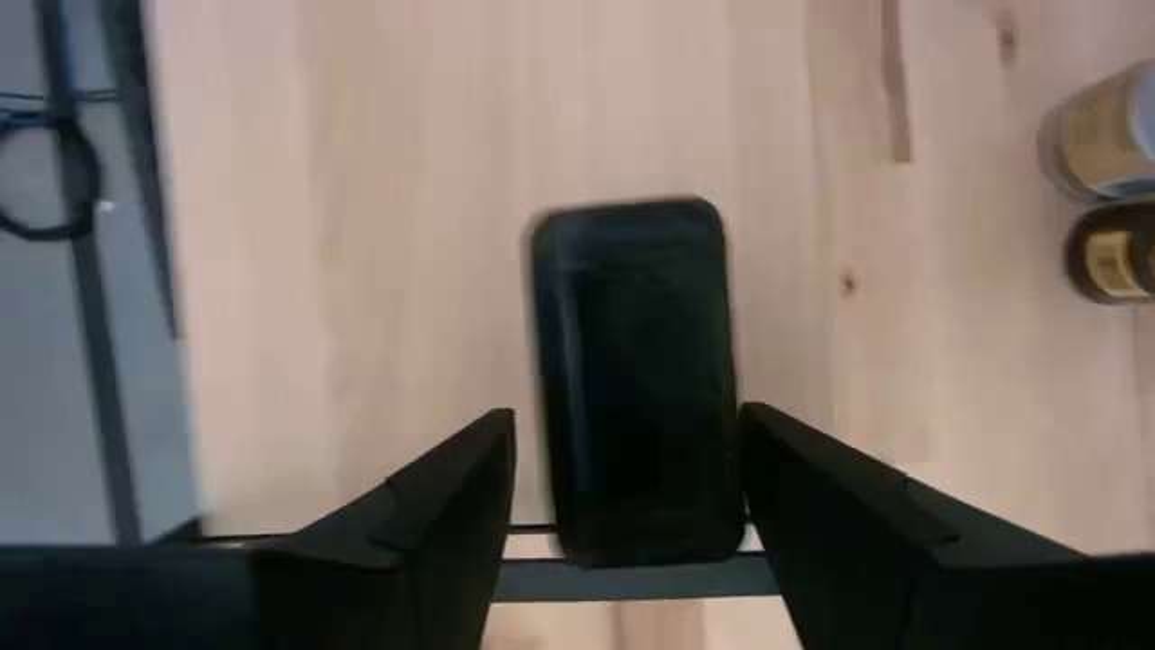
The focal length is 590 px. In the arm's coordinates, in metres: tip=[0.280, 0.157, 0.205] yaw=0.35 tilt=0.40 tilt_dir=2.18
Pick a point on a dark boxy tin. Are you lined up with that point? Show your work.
Dark boxy tin: at (632, 325)
Where the gripper would land: (635, 432)
Gap right in the image ~ 0.001 m
Gap up in the image ~ 0.019 m
Image right, in the arm's axes = (cos(yaw), sin(yaw)) = (cos(0.35), sin(0.35)) = (0.939, 0.343)
Image up, in the arm's axes = (-sin(yaw), cos(yaw)) = (-0.343, 0.939)
Move = gap right * image right + gap up * image up = 0.001 * (0.939, 0.343) + 0.019 * (-0.343, 0.939) = (-0.006, 0.018) m
New position = tip + move = (0.280, 0.157) + (-0.006, 0.018) = (0.274, 0.175) m
Distance to move = sqrt((-0.006)**2 + 0.018**2) = 0.019 m
Lined up (within 0.02 m)? 0.019 < 0.02, so yes
